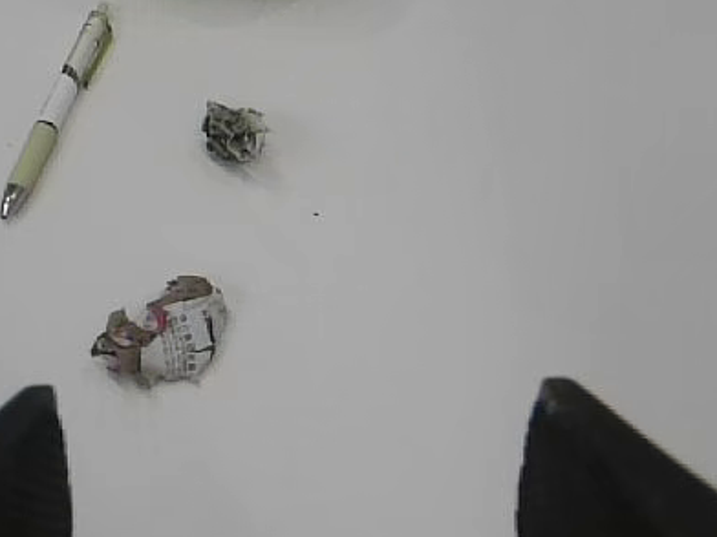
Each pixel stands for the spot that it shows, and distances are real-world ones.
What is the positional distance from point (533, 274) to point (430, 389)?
7.6 cm

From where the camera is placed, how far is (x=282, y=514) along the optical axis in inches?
13.24

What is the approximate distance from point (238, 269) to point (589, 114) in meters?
0.201

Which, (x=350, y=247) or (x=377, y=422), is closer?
(x=377, y=422)

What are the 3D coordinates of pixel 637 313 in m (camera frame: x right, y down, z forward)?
(0.120, 0.019, 0.399)

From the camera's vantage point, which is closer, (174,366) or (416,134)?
(174,366)

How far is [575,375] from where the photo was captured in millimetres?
380

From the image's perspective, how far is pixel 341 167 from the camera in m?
0.431

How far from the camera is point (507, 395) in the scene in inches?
14.66

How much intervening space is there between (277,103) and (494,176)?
0.378 ft

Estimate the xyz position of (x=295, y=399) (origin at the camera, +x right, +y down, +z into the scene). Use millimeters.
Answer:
(-25, 52, 362)

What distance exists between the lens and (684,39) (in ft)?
1.639

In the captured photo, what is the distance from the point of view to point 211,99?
1.474 feet

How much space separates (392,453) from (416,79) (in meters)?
0.207

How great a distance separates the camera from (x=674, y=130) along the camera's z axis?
1.515ft

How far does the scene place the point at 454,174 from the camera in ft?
1.427

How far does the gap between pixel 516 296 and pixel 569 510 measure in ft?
0.976

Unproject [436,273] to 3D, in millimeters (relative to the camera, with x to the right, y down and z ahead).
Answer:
(34, 2, 402)

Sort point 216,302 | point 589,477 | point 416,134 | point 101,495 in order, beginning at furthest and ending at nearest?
point 416,134, point 216,302, point 101,495, point 589,477

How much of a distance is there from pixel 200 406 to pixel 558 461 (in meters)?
0.265

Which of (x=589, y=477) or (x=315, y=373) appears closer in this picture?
(x=589, y=477)

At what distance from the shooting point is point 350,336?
0.380m

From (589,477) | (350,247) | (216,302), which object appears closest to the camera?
(589,477)
